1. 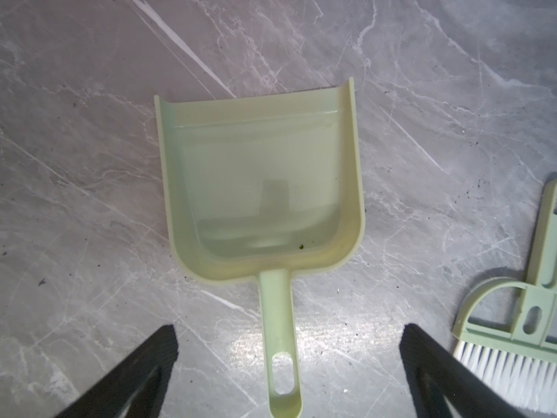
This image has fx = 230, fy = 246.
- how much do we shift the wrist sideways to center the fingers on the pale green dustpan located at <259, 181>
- 0.8 inches left
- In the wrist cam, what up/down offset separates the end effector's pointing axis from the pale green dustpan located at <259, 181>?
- 1.1 inches up
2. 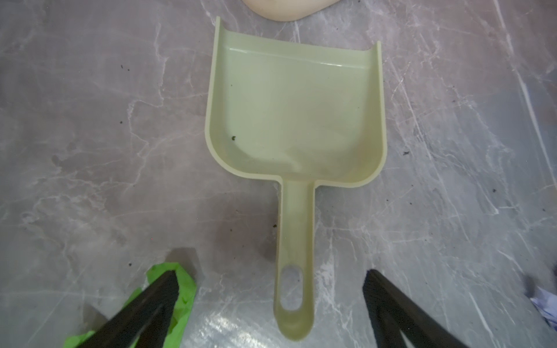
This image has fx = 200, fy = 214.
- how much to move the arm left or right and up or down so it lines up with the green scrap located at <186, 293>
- 2.0 inches left / 1.1 inches down
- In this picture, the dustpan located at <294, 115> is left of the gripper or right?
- right
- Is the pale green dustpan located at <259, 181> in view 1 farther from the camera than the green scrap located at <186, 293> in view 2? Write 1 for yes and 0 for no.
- 1
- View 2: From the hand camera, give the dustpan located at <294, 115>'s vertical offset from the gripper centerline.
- 2.2 inches up
